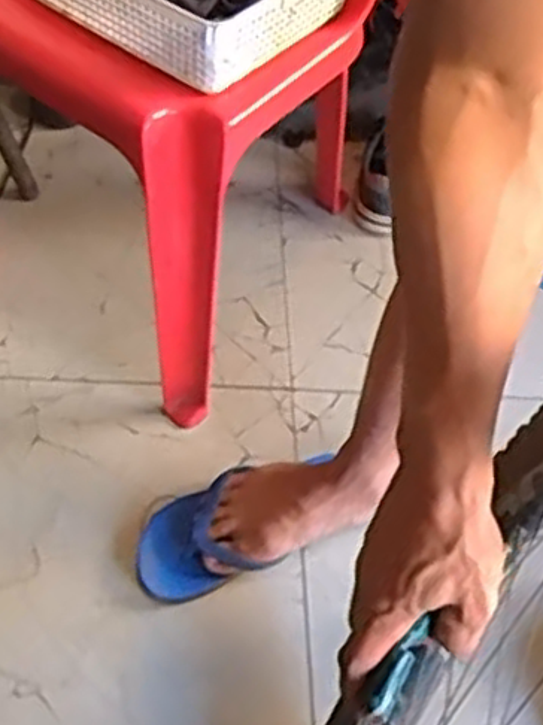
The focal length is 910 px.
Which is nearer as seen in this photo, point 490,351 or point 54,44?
point 490,351

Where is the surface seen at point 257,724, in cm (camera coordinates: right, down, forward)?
(-1.7, 33.2, 92.8)

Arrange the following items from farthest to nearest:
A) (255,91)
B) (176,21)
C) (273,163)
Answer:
(273,163) → (255,91) → (176,21)

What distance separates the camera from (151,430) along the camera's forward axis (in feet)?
3.658

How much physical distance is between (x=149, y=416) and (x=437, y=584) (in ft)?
2.062

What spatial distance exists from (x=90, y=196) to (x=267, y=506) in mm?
555

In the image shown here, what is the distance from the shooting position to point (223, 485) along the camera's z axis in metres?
1.042

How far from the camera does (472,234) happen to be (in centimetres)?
44.2

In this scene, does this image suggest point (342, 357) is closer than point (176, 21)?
No

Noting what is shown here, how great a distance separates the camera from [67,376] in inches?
45.10

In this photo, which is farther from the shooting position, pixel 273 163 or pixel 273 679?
pixel 273 163

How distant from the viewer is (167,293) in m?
0.927

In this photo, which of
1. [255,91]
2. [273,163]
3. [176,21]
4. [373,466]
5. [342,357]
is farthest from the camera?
[273,163]

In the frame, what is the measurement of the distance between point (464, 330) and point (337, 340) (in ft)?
2.396

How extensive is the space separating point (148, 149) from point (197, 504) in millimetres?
409

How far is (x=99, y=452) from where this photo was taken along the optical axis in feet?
3.581

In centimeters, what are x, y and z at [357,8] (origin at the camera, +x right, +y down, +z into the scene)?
(9.0, -36.3, 90.7)

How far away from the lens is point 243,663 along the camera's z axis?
961 mm

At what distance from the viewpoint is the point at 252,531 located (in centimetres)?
99.7

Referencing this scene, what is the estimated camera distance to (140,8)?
80.2 cm

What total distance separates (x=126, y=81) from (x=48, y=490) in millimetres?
475

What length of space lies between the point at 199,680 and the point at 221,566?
0.109 metres

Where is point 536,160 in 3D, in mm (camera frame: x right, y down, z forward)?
(123, -95, 429)
